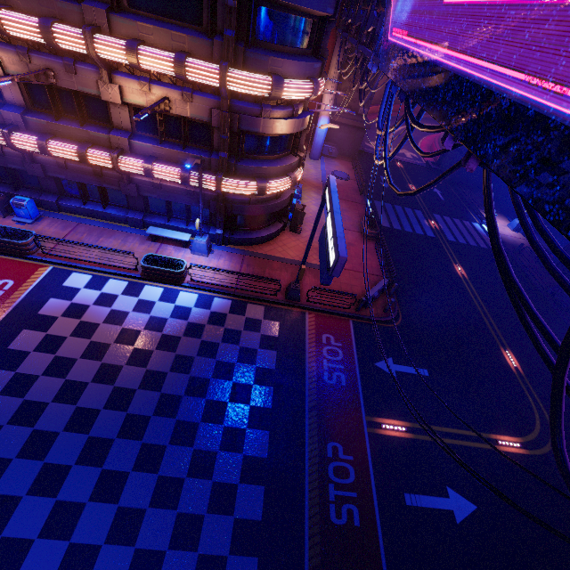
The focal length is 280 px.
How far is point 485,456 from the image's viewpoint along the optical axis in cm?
1242

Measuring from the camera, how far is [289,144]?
16547mm

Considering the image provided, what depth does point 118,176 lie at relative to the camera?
15719 millimetres

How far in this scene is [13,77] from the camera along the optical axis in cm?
1082

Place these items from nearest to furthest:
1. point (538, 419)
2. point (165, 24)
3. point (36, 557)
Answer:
point (36, 557), point (165, 24), point (538, 419)

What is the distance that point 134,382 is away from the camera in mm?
11602

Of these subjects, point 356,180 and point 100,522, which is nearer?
point 100,522

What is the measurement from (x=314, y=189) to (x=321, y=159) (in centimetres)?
763

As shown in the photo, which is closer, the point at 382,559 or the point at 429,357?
the point at 382,559

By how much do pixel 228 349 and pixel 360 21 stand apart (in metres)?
20.3

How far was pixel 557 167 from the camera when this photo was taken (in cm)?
305

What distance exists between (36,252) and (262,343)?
12.8 m

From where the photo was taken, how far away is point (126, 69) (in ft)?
40.8

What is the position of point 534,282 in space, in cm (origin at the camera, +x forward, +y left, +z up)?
(2306, -2022, 18)

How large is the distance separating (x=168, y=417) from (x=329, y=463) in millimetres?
6425

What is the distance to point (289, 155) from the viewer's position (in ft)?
55.0

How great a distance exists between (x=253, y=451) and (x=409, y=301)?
13.2m

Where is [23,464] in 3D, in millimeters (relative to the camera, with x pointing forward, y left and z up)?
(9156, 8398, -5766)

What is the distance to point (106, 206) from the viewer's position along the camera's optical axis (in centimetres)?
1752

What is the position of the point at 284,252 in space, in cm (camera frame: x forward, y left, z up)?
(1920, 3, 219)

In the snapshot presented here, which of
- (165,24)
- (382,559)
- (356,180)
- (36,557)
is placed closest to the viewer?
(36,557)

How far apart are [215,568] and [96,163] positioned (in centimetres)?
1747
